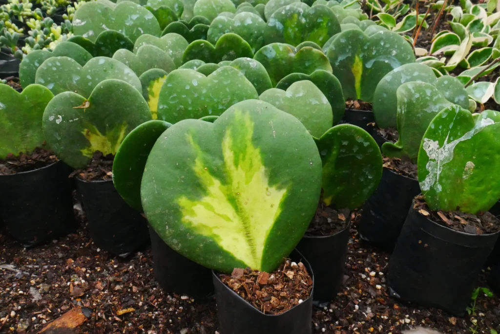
Question: Identify the one closer to the camera: the black plastic pot located at (326, 261) or the green hoya leaf located at (233, 187). Answer in a sentence.
Answer: That's the green hoya leaf.

Question: Estimate, in the real 3D scene, the distance from the succulent plant located at (93, 121) to the black plastic pot located at (326, 261). Answer in a sentence.
Answer: They're about 0.197 m apart.

Question: More than 0.9 m between the camera and the succulent plant located at (93, 121)? Return a boolean.
Answer: false

Question: between the surface at (113, 113) and the surface at (45, 227) which is further from camera
Answer in a sentence.
Answer: It would be the surface at (45, 227).

Question: Estimate the camera's range to the surface at (195, 210). Tell me briefly.
Answer: Looks like 0.328 m.

Question: how far apart the surface at (113, 113) and the surface at (195, 210)
Tell me briefly.
Answer: Roughly 0.119 m in a straight line.

Question: What's the camera depth reading for the surface at (360, 234)? Answer in a sentence.
Answer: It's 0.482 m away.

